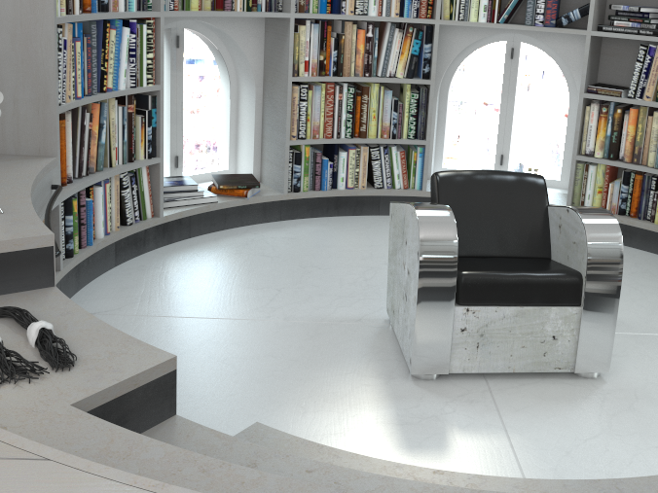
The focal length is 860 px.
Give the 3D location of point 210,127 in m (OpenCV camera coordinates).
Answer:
(-3.55, -3.57, 25.94)

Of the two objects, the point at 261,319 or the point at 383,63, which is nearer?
the point at 261,319

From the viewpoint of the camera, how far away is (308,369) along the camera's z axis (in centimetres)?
348

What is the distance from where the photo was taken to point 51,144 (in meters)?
3.73

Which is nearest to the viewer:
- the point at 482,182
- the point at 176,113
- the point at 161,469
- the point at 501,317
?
the point at 161,469

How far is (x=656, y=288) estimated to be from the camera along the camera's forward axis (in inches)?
179

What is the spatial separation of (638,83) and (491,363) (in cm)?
247

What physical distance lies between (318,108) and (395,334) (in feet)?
6.69

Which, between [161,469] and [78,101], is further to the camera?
[78,101]

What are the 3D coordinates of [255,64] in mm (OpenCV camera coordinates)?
(-463, -1145, 5391)

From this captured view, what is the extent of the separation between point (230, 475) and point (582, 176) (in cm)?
407

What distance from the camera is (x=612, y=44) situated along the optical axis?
17.4ft

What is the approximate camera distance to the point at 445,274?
328cm

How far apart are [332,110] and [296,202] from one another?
62 centimetres

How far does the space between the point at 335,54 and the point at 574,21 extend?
5.13 ft

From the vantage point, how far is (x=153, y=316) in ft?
12.9

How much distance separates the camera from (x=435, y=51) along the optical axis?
17.5ft

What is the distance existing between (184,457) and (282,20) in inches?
146

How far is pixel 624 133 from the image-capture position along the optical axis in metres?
5.14

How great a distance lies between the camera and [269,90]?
5.39 m

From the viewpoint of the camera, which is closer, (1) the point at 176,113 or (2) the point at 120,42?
(2) the point at 120,42

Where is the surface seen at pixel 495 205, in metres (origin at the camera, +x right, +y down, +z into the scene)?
(0.73, -0.18, 3.75)

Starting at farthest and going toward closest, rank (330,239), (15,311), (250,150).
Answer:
(250,150) > (330,239) > (15,311)
